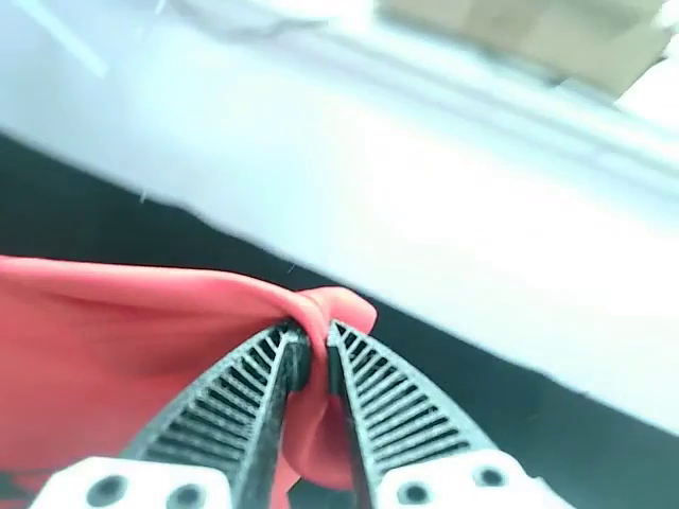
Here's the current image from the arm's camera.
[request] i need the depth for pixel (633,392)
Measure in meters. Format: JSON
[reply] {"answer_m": 0.479}
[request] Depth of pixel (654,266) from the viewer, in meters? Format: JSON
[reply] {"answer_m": 0.399}
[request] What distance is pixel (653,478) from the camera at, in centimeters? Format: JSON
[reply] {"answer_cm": 43.8}
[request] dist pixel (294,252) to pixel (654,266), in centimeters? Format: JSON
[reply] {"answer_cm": 32.6}
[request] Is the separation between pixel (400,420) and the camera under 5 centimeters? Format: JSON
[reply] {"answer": false}
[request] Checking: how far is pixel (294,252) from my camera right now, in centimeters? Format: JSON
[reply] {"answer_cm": 51.1}
